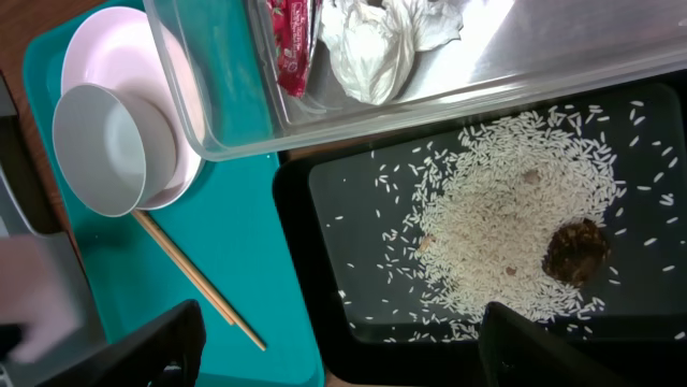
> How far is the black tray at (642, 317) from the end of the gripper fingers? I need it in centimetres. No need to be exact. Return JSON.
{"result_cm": 24}
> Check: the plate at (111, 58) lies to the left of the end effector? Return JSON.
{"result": true}
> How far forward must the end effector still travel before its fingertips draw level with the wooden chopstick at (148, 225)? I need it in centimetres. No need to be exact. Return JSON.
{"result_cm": 25}
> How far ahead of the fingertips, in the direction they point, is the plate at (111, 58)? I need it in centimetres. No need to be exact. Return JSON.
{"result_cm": 29}
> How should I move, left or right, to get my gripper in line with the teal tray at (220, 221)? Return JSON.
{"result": "left"}
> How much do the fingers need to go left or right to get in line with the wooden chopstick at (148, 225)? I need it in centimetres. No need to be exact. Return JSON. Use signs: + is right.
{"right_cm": -21}
